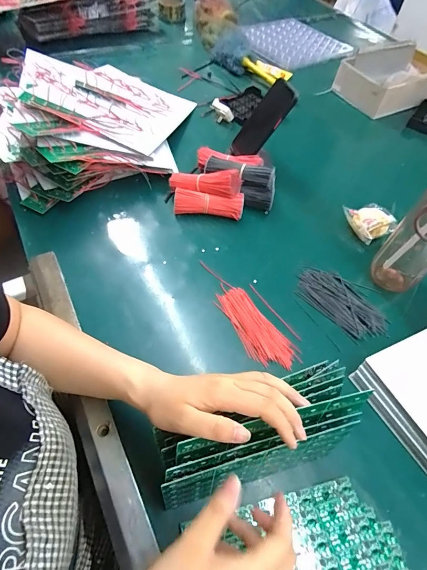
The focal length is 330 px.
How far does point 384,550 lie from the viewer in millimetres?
311

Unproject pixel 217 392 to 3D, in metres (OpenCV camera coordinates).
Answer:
(0.003, 0.092, 0.274)

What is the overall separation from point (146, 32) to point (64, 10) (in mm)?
226

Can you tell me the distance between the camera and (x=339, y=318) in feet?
1.634

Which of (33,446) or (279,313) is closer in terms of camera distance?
(33,446)

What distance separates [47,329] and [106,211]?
0.281m

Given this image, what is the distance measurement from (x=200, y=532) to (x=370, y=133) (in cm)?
92.9

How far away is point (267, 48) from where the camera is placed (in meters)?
1.006

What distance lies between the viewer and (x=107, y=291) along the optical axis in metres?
0.494

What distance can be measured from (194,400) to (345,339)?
291 mm

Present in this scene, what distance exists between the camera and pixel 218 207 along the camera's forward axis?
1.927 feet

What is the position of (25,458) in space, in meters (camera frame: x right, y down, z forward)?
(-0.146, 0.136, 0.239)

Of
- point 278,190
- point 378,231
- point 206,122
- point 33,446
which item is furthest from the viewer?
point 206,122

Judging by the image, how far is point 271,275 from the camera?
0.542m

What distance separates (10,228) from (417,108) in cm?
130.7

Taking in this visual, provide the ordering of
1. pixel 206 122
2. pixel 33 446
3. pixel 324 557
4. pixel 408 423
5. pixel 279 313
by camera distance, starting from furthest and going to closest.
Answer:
pixel 206 122, pixel 279 313, pixel 408 423, pixel 324 557, pixel 33 446

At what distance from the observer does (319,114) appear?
35.92 inches

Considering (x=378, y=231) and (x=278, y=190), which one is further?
(x=278, y=190)

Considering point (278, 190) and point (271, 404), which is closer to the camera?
point (271, 404)

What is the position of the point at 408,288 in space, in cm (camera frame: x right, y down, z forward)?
(30.0, 1.1, 54.0)

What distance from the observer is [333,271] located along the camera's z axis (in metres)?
0.551

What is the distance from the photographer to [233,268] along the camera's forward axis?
0.540 m

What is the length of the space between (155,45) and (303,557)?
1.193m
